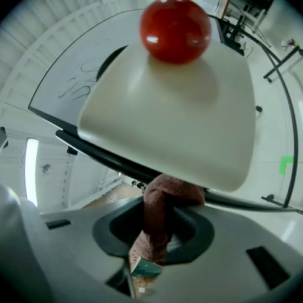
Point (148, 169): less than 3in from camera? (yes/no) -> No
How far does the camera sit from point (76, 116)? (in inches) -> Estimated at 5.9in.
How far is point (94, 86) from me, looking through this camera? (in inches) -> About 5.9in from the camera.
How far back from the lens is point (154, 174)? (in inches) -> About 4.7in from the camera.
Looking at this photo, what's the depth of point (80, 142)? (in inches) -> Close to 5.3in.
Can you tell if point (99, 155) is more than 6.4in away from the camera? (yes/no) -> No
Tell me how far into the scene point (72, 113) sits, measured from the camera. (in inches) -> 5.9in, roughly.
